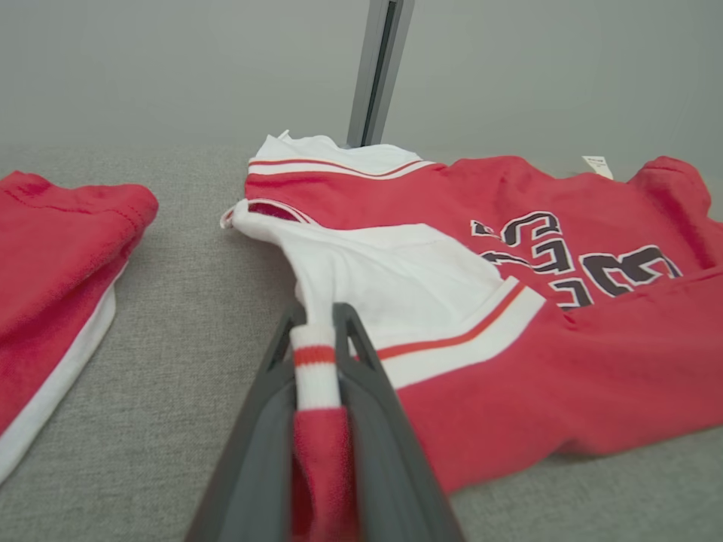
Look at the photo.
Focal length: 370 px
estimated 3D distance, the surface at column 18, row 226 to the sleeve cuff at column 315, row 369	179 mm
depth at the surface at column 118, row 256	152 mm
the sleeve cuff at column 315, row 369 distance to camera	75 mm
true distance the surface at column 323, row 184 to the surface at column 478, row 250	107 mm
